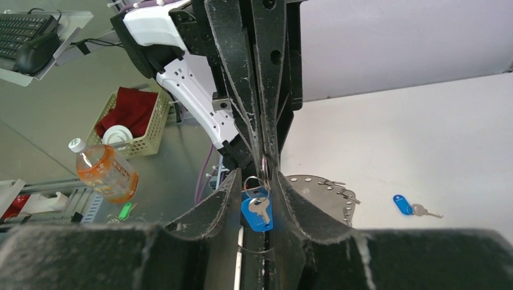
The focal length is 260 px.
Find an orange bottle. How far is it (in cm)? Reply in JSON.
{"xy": [107, 173], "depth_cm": 61.4}
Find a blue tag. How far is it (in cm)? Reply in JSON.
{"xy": [401, 202], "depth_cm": 53.0}
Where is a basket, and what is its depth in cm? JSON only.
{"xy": [141, 146], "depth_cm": 75.8}
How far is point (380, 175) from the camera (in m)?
0.587
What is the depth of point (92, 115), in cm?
115.1
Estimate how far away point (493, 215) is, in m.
0.483
